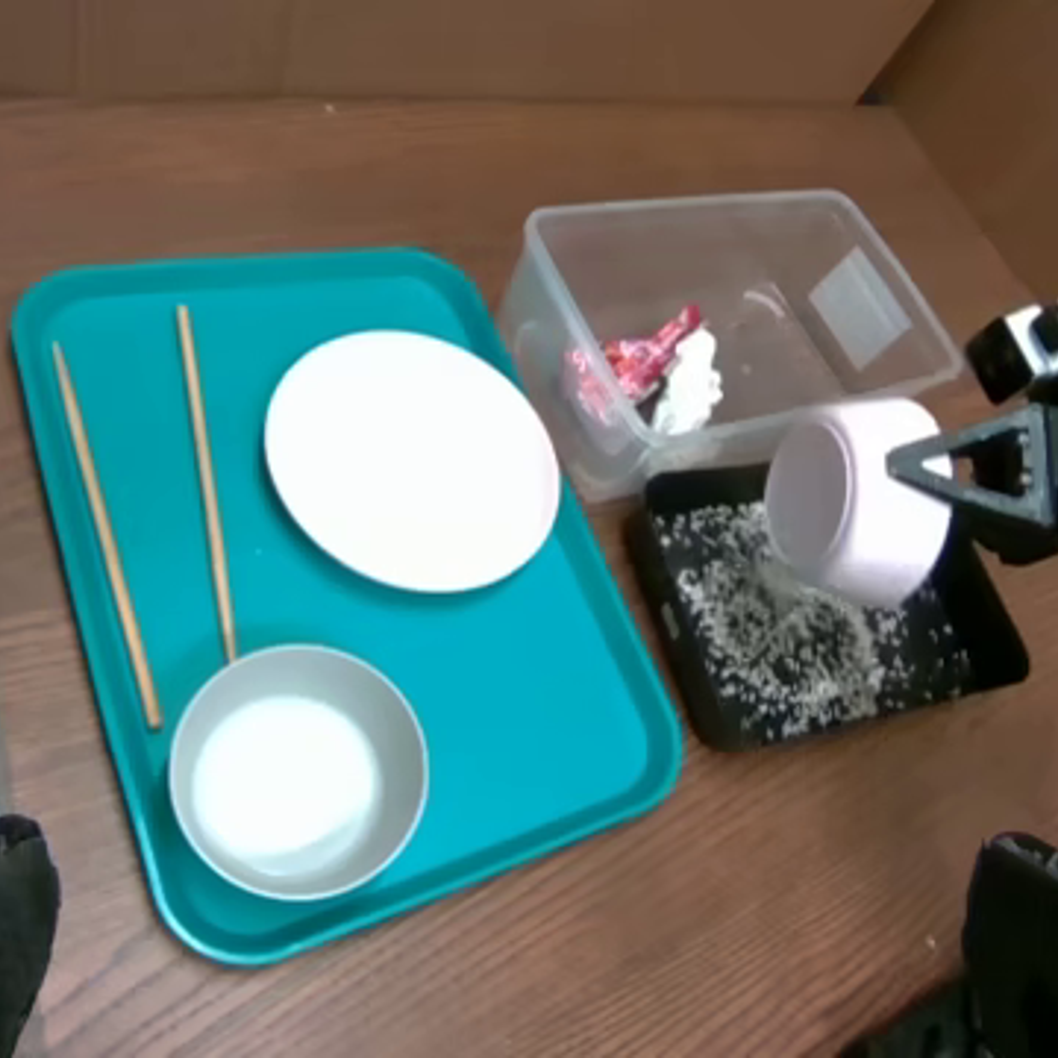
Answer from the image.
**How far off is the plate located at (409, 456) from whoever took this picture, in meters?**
roughly 0.599 meters

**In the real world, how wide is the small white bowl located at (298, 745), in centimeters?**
roughly 11.8 centimeters

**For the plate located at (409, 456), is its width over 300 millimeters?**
no

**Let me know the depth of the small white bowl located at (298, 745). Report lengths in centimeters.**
roughly 48.9 centimeters

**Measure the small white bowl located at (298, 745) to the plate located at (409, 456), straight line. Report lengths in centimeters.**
roughly 19.6 centimeters

